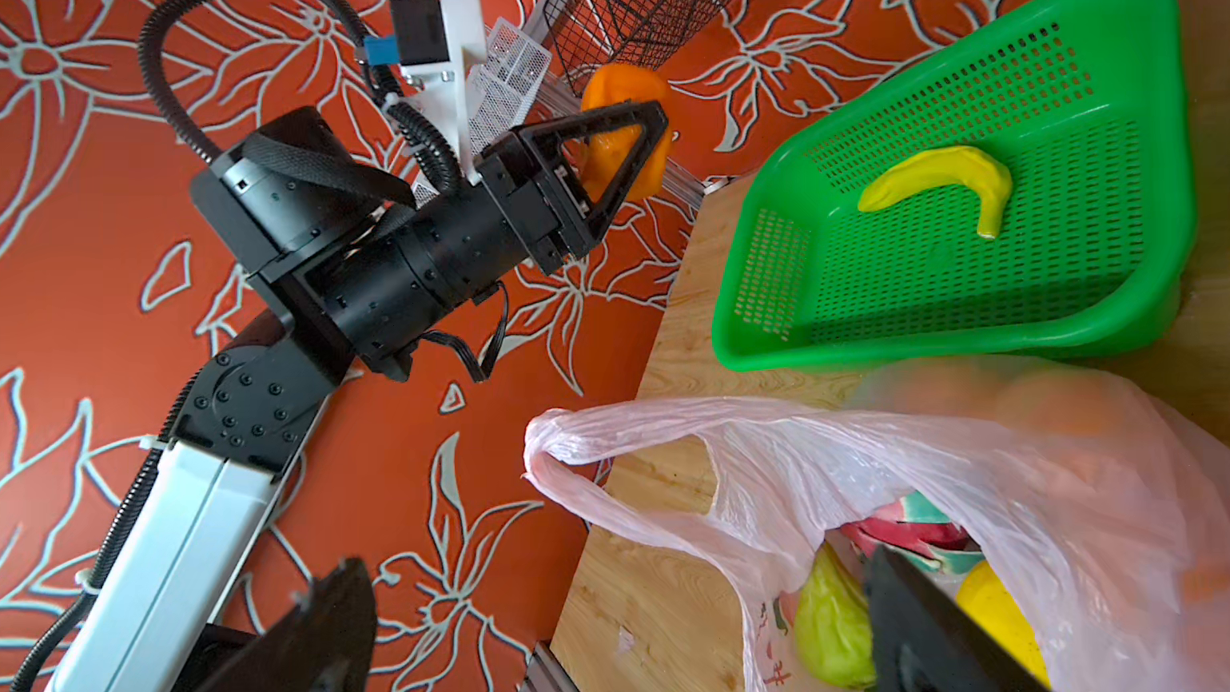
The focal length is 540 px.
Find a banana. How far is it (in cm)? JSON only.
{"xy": [957, 164], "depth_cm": 47.3}
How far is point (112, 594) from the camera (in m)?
0.273
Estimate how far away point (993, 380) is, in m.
0.337
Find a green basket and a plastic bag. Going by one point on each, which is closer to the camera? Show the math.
Green basket: pixel (1058, 87), depth ≈ 42.3 cm
Plastic bag: pixel (1170, 574), depth ≈ 20.0 cm
Depths: 20.0 < 42.3
Closer to the camera: plastic bag
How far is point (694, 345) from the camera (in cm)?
77.5
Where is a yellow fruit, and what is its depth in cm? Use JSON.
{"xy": [984, 597], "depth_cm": 28.5}
